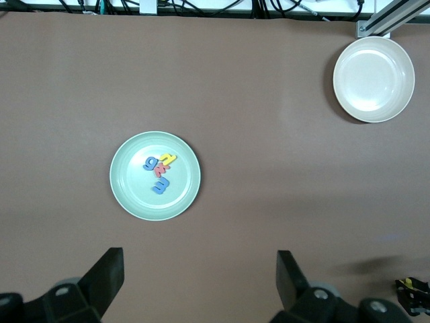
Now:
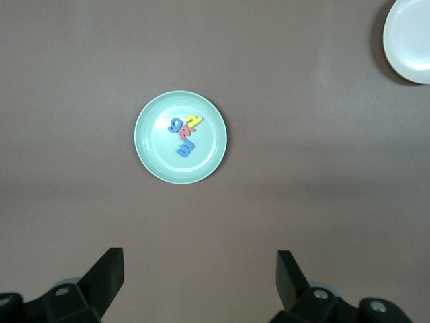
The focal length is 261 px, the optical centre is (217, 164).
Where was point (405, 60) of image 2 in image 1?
[353, 102]
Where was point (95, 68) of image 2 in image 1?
[70, 111]
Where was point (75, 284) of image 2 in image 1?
on the gripper
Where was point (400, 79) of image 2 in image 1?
[350, 118]
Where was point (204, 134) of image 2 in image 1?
[179, 171]
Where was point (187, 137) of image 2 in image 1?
[162, 174]
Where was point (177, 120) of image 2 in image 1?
[152, 159]
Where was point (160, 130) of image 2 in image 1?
[135, 168]
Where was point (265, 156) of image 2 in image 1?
[237, 190]
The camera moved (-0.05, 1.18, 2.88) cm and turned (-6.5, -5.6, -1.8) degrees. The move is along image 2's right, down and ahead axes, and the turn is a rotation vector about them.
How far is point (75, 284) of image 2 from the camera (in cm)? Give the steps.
In image 1: it moves with the camera, so can't triangulate
Depth by eye ~ 11.4 cm
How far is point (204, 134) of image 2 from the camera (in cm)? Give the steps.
In image 1: (179, 171)
Lens distortion: small
Corrected for the turn = (179, 171) rotated by (6.5, 5.6, 1.8) degrees = (205, 141)
Parallax in y = 141 - 134 = 7 px, too small to triangulate
Depth by eye ~ 57.8 cm
